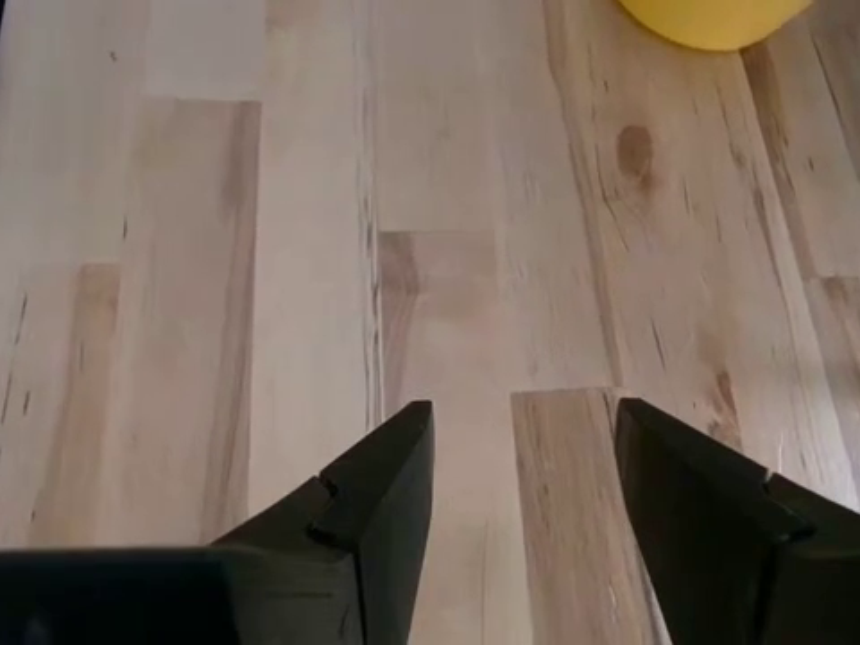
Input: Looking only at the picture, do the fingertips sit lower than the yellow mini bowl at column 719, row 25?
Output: Yes.
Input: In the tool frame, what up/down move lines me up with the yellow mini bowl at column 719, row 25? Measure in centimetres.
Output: Shift 8.9 cm up.
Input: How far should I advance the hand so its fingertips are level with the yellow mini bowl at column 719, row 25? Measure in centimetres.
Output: Looks like 19.0 cm.
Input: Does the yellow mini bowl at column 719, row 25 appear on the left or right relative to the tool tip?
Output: Right, no doubt.
